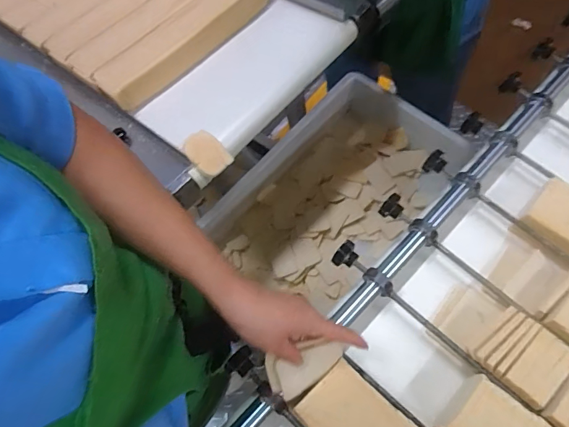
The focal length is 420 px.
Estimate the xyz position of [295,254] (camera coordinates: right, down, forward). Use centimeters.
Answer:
(2.7, 9.9, 101.1)

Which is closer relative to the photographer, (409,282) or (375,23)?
(409,282)

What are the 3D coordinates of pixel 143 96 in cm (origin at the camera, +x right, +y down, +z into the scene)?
(-25.1, -20.7, 74.7)

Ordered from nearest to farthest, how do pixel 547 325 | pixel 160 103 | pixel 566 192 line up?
pixel 547 325
pixel 566 192
pixel 160 103

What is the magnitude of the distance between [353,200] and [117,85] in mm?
593

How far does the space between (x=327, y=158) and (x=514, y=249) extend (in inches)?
23.28

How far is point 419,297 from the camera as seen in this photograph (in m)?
0.541

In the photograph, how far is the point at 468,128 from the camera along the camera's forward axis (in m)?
0.618

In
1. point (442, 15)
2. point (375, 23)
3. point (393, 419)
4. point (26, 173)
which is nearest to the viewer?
point (26, 173)

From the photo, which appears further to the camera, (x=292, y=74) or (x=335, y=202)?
(x=335, y=202)

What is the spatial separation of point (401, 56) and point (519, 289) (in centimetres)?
70.8

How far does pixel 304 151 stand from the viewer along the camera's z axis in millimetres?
1117

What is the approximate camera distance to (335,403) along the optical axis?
0.447m

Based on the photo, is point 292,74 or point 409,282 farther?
point 292,74

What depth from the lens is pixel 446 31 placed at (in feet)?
3.135

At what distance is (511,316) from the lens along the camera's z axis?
48.3 centimetres

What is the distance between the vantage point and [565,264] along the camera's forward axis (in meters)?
0.535

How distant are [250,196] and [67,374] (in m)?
0.835

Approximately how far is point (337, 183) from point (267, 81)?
14.28 inches

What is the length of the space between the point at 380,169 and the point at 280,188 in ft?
0.858

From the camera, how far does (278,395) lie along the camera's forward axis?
0.453 m

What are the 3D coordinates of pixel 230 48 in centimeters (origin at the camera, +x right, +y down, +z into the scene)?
(-10.3, -31.3, 80.0)

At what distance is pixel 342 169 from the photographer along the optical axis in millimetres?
1058
